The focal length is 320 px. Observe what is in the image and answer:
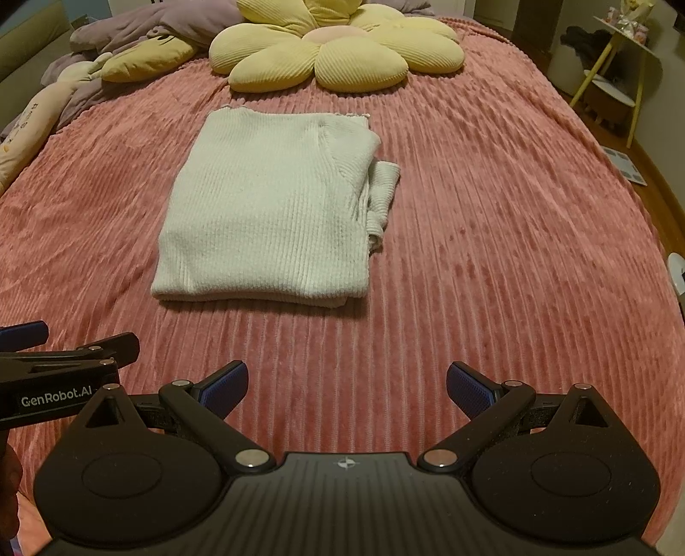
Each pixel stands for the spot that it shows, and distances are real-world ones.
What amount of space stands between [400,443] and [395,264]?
0.506 ft

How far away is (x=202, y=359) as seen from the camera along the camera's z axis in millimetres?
247

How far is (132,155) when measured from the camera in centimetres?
41.9

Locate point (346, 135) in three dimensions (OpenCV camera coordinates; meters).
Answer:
(0.000, -0.172, 0.329)

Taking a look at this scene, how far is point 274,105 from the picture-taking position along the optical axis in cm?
43.7

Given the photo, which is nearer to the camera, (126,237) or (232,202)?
(232,202)

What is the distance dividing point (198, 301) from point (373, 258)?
0.542 ft

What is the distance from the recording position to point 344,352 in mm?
248

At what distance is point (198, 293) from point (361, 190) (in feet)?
0.569

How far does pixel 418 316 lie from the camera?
0.260 m

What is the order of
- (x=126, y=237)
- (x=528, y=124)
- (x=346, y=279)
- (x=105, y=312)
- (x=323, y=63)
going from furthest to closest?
(x=323, y=63) → (x=528, y=124) → (x=126, y=237) → (x=105, y=312) → (x=346, y=279)

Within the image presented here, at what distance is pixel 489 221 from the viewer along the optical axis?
1.000 ft

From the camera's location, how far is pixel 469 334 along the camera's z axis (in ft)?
0.808

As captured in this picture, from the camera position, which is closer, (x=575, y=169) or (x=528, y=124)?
(x=575, y=169)

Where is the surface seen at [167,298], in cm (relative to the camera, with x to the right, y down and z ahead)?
(-16.6, 0.8, 26.5)

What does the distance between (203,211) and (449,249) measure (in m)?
0.235

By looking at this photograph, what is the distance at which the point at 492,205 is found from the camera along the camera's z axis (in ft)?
1.038
